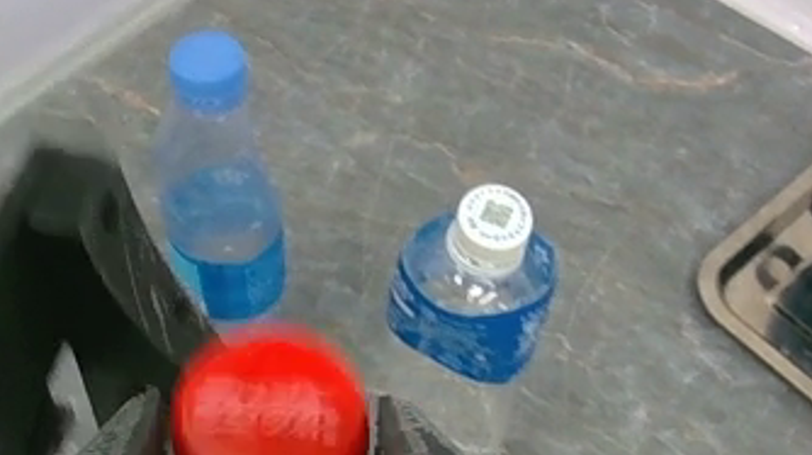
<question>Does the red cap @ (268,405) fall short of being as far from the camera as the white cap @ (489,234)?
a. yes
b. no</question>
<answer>a</answer>
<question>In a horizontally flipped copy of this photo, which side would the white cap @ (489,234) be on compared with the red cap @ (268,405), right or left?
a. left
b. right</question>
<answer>a</answer>
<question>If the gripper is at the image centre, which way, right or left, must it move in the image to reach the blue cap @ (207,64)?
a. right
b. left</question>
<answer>b</answer>
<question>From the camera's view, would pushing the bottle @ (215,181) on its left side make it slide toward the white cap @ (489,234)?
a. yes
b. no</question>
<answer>a</answer>
